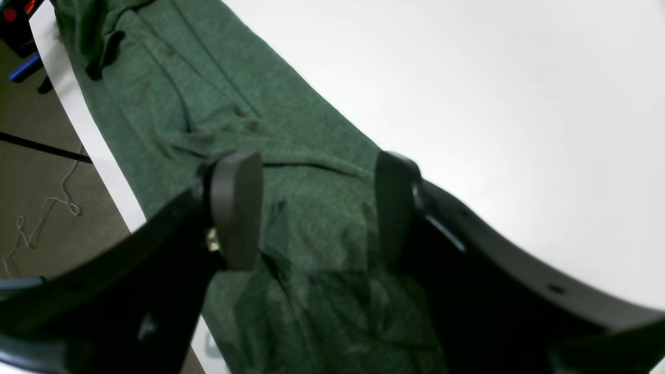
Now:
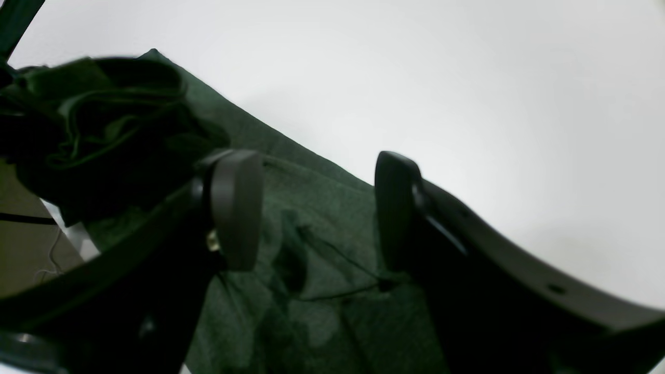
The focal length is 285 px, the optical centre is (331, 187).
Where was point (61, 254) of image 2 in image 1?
[76, 186]
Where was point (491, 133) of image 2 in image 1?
[621, 195]
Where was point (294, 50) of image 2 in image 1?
[396, 43]
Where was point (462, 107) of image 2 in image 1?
[591, 157]
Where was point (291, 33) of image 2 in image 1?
[396, 22]
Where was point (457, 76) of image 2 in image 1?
[592, 118]
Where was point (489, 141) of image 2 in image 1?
[617, 204]
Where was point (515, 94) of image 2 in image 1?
[659, 156]
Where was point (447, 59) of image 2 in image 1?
[584, 96]
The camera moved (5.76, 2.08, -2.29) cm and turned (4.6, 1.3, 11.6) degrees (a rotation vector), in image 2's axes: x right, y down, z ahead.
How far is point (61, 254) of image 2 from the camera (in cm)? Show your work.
In image 1: (76, 186)
Lens distortion: small
Without the rotation = (76, 186) rotated by (-4.6, -1.3, -11.6) degrees = (69, 263)
Shift in y = 263 - 254 = 9 px, too small to triangulate
Depth by eye ≈ 136.0 cm
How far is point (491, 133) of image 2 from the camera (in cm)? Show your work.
In image 1: (621, 195)
Lens distortion: small
Without the rotation = (621, 195) rotated by (-4.6, -1.3, -11.6) degrees = (606, 161)
Shift in x = 606 - 491 = 115 px
Pixels from centre = 606 - 331 = 275 px
Depth = (focal length * move right - pixels from centre * move ahead) / shift = (285 * 5.76 - 275 * (-2.29)) / 115 = (1641.6 - (-629.75)) / 115 = 2271.35 / 115 = 19.8 cm
